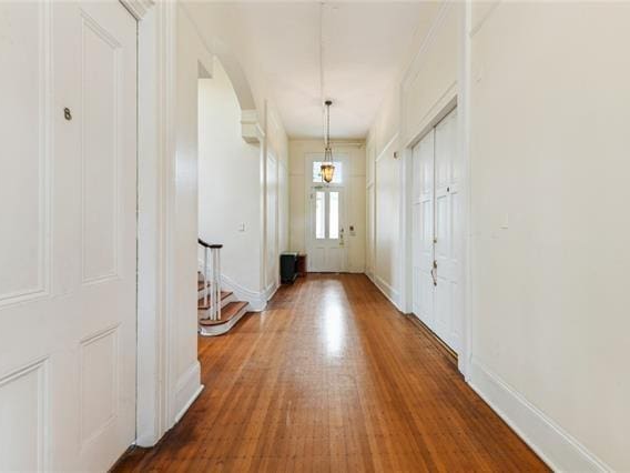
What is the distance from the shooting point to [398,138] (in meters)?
5.25

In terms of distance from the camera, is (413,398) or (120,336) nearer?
(120,336)

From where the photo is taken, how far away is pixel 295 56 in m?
4.86

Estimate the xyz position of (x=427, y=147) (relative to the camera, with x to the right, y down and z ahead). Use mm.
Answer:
(1330, -1052, 4183)

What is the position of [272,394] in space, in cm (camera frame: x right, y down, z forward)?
(-30, 112, 257)

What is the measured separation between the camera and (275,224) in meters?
6.99

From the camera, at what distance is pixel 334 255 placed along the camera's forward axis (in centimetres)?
971

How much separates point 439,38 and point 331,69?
2107mm

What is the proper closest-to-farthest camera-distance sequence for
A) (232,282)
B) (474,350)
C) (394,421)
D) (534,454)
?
(534,454)
(394,421)
(474,350)
(232,282)

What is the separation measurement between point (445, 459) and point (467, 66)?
2615mm

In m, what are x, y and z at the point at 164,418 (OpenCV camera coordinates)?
(-0.84, 1.01, 2.05)

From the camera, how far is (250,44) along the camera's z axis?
439 cm

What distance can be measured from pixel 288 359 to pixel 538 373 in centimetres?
207

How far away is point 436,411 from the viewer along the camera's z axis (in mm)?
2278

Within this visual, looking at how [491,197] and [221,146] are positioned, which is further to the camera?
[221,146]

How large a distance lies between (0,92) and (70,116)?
304 millimetres

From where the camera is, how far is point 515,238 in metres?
2.07

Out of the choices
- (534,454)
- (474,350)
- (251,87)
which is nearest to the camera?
(534,454)

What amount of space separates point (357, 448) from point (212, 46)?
3105 mm

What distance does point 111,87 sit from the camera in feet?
5.70

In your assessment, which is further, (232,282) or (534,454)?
(232,282)

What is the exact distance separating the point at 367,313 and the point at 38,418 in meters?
4.18

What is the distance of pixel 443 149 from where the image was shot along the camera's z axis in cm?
363
